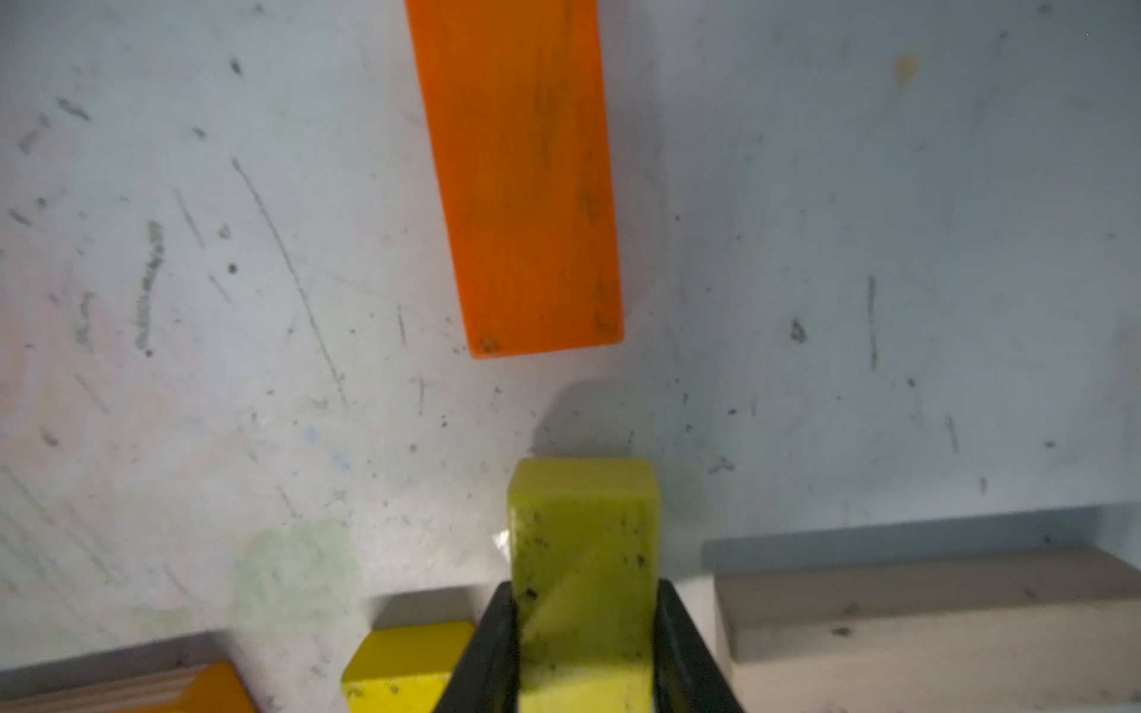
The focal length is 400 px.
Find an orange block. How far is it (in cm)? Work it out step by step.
Pixel: (525, 185)
Endpoints: (438, 180), (610, 165)
Apparent span = √((610 - 438)² + (180 - 165)²) = 173 px
True span ≈ 2.8 cm
Distance = focal length × true span / apparent span = 400 × 2.8 / 173 = 6.5 cm
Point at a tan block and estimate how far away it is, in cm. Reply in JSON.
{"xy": [926, 617], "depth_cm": 8.5}
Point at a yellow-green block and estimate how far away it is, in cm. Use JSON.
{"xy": [583, 524], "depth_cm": 7.3}
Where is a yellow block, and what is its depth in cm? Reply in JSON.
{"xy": [402, 667], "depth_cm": 9.6}
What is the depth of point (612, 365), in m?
0.085
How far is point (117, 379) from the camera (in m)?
0.093
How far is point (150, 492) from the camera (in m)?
0.100
